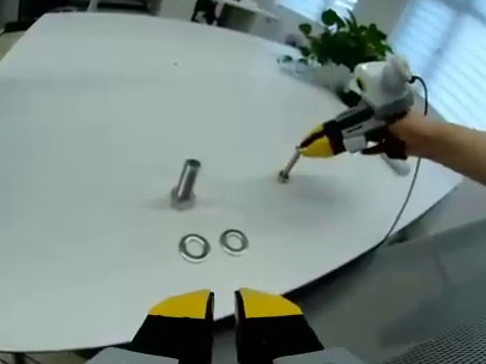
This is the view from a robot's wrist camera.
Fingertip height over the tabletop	13.8 cm.
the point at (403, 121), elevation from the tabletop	20.0 cm.
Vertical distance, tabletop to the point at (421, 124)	21.5 cm.
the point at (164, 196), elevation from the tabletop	0.0 cm.
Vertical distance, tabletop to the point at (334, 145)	11.4 cm.
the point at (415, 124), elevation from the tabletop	20.9 cm.
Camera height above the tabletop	25.7 cm.
